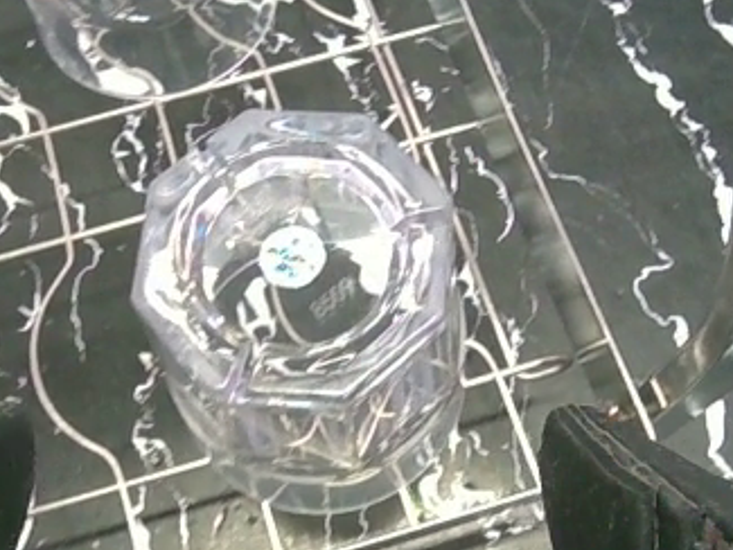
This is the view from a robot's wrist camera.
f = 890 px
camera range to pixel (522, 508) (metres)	0.29
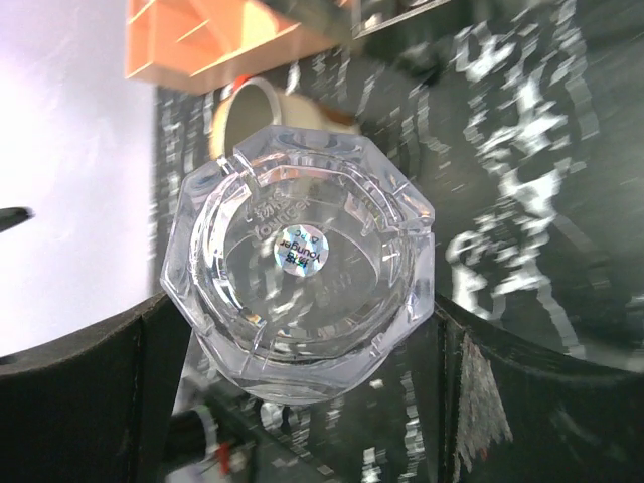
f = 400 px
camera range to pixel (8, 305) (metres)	0.59
